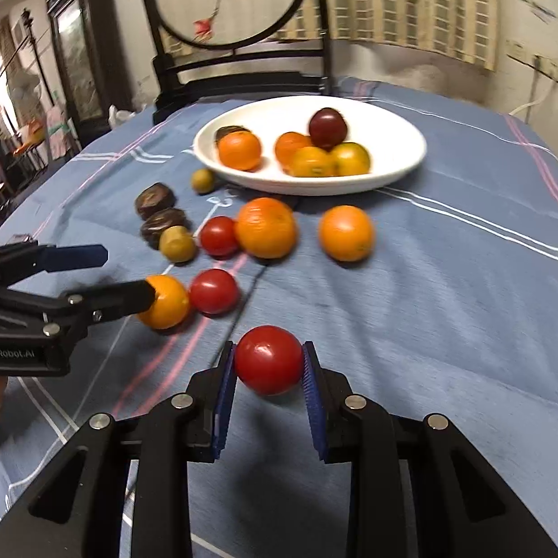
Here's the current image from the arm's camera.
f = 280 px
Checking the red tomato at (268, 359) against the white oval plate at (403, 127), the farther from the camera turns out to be the white oval plate.
